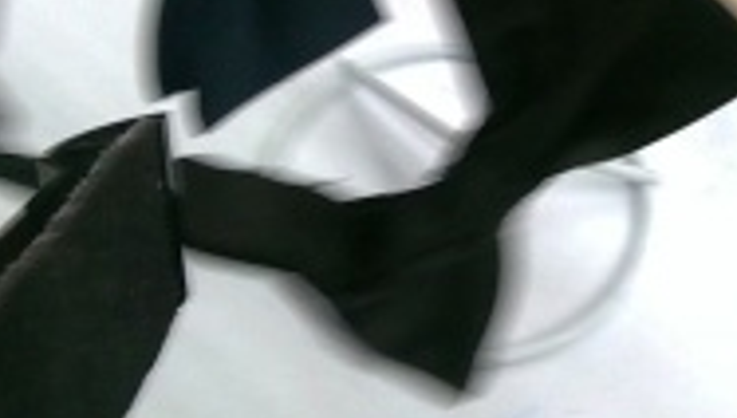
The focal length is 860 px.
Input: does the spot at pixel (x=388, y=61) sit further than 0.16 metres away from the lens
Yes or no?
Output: Yes.
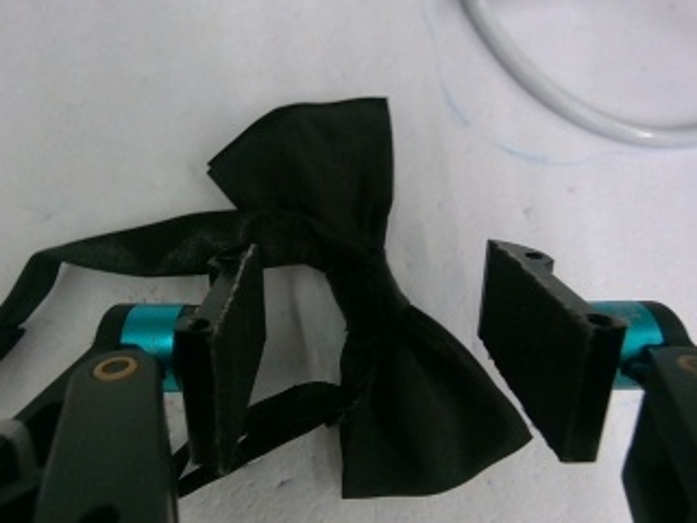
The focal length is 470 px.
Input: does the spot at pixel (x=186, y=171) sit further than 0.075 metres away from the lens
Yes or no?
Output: Yes.
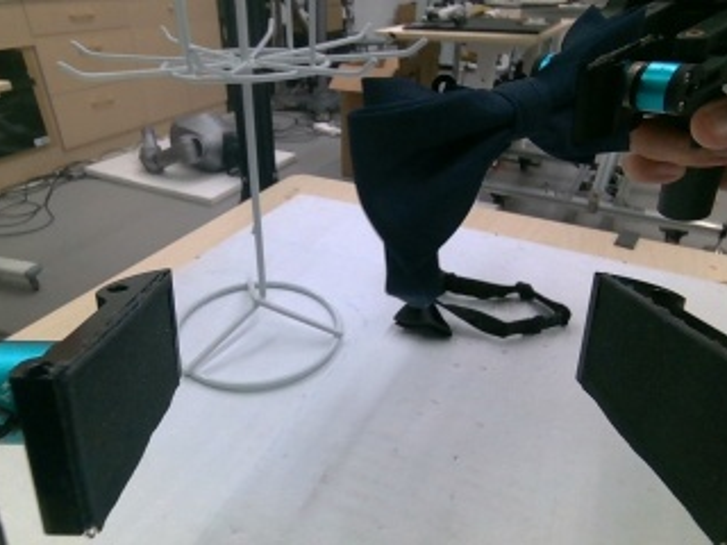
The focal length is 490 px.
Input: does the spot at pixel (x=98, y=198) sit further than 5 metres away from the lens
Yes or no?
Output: No.
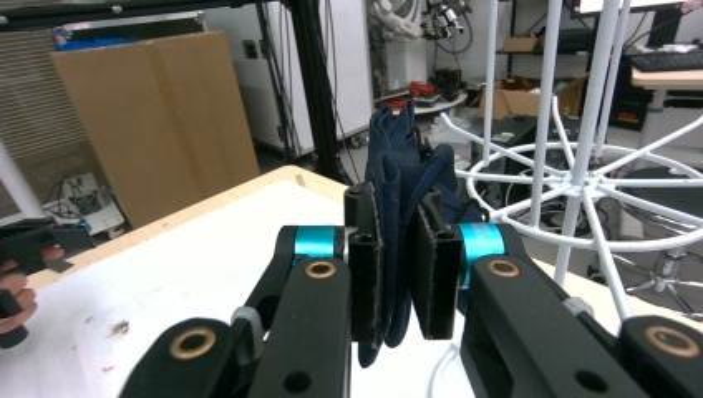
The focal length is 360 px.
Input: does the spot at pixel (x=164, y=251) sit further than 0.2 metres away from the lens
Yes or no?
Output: Yes.
